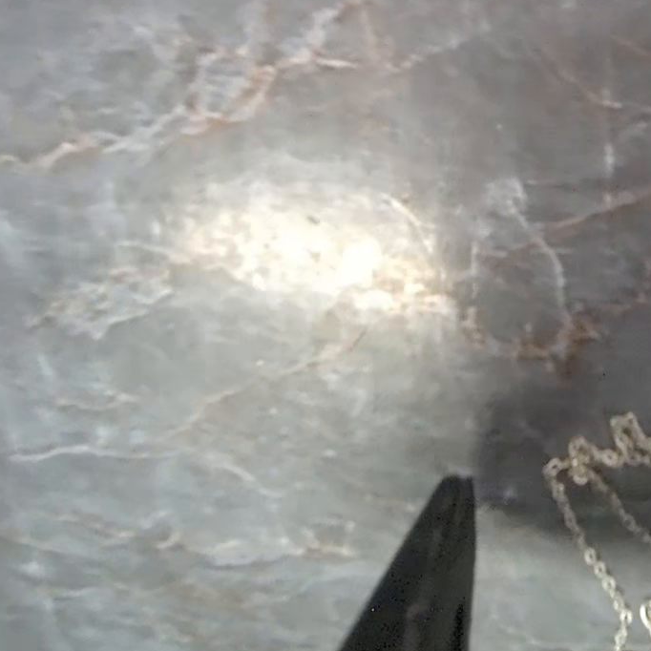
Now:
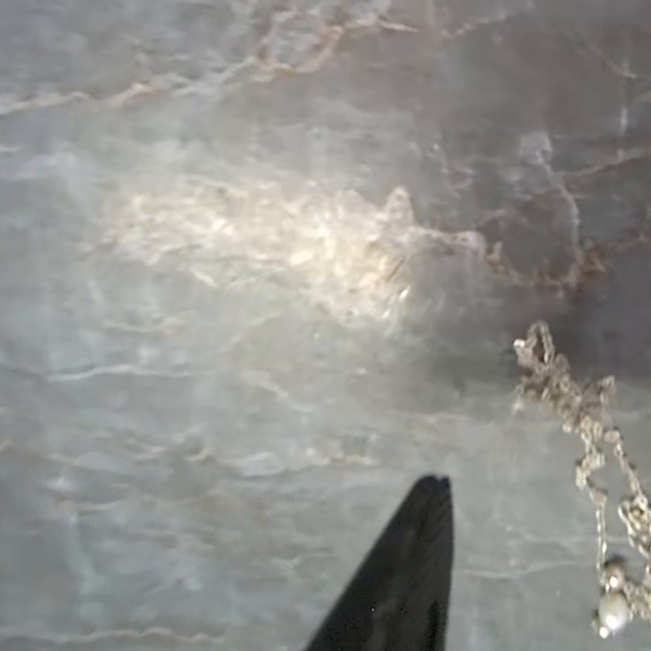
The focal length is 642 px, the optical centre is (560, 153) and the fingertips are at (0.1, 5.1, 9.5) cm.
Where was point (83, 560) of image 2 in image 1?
[63, 648]
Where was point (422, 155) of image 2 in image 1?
[375, 209]
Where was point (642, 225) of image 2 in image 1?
[642, 283]
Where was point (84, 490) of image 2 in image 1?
[57, 575]
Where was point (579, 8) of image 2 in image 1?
[545, 27]
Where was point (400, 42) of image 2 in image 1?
[340, 80]
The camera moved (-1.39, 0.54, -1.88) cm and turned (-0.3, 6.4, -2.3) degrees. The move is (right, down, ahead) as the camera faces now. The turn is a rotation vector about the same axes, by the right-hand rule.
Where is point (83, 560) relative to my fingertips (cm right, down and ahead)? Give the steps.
In image 1: (63, 648)
Lens distortion: small
Without the rotation = (63, 648) rotated by (0.3, -6.4, 2.3) degrees = (-83, 670)
Parallax in x = -83 - 83 = -166 px
Pixels from centre = -83 - 560 = -643 px
Depth = (focal length × move right - pixels from centre × move ahead) / parallax = (642 × (-1.39) - (-643) × (-1.88)) / (-166) = (-892.38 - 1208.84) / (-166) = -2101.22 / (-166) = 12.7 cm
Right of the camera ≈ -9.5 cm
Down from the camera ≈ 7.5 cm
Offset = (right, down, depth) - fingertips = (-9.5, 7.5, 12.7) - (0.1, 5.1, 9.5) = (-9.6, 2.4, 3.2) cm
If I closed now, would that point be between the fingertips? no
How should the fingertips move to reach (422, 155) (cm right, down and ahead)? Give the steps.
In image 1: (375, 209)
Lens distortion: small
Without the rotation = (375, 209) rotated by (0.3, -6.4, 2.3) degrees = (292, 199)
Parallax in x = 292 - 422 = -130 px
Pixels from centre = 292 - 560 = -268 px
Depth = (focal length × move right - pixels from centre × move ahead) / parallax = (642 × (-1.39) - (-268) × (-1.88)) / (-130) = (-892.38 - 503.84) / (-130) = -1396.22 / (-130) = 10.7 cm
Right of the camera = (x - centre x) × depth / focal length = (422 - 560) × 10.7 / 642 = -2.3 cm
Down from the camera = (y - centre y) × depth / focal length = (155 - 153) × 10.7 / 642 = 0.0 cm
Offset = (right, down, depth) - fingertips = (-2.3, 0.0, 10.7) - (0.1, 5.1, 9.5) = (-2.4, -5.1, 1.2) cm
If I closed now, would that point be between the fingertips? no
